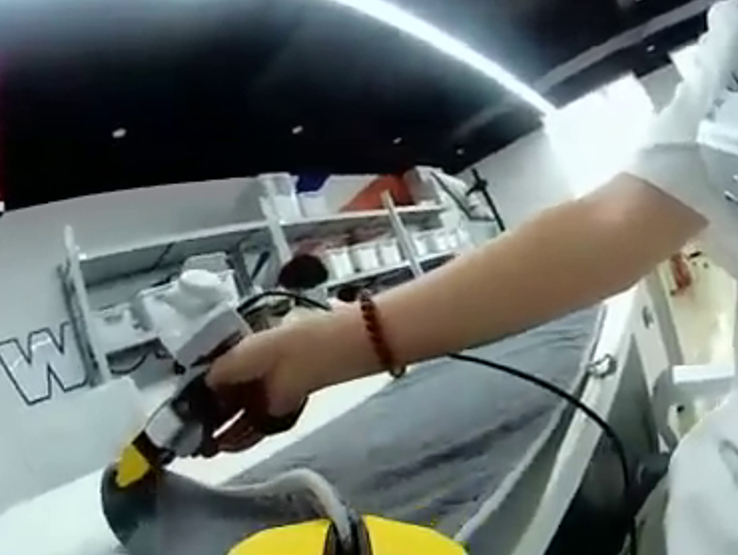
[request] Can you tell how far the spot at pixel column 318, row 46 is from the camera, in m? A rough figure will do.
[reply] I'd say 2.29 meters.
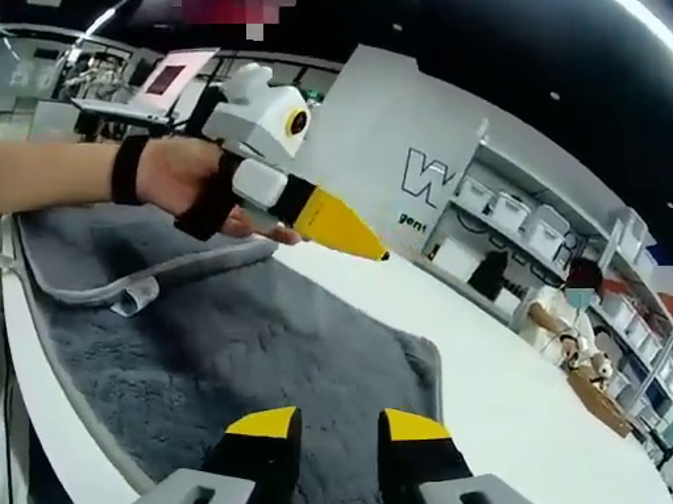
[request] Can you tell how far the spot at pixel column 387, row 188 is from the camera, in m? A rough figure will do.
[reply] I'd say 2.87 meters.
